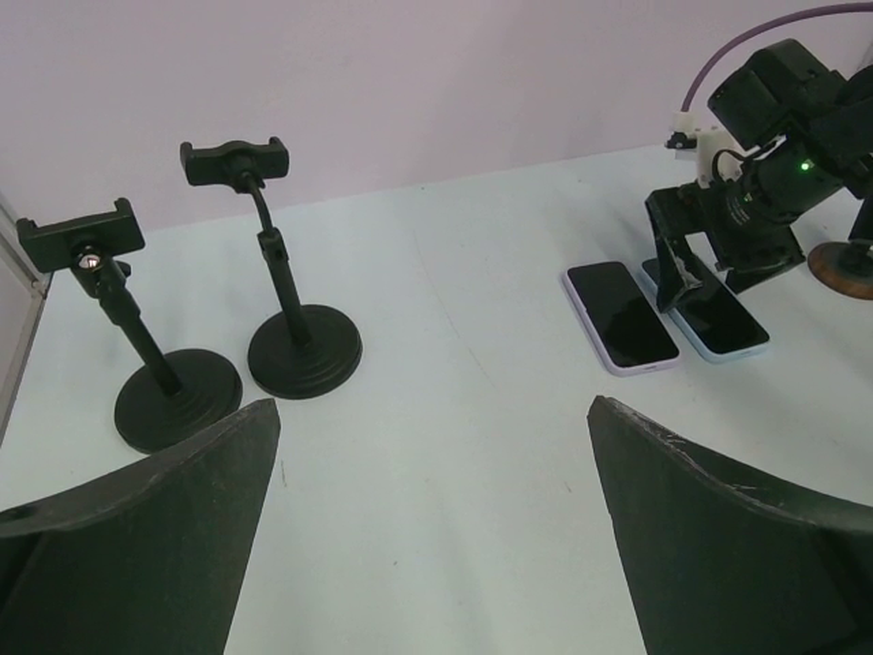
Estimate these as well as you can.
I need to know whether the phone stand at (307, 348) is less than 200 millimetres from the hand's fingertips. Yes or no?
no
